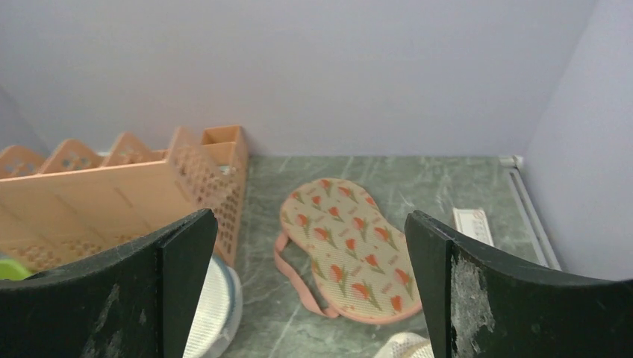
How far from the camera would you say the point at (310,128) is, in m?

0.731

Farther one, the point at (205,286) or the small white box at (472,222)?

small white box at (472,222)

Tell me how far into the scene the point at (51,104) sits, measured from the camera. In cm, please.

76.5

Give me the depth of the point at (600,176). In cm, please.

48.3

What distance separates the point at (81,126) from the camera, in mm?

803

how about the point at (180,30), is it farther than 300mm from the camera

yes

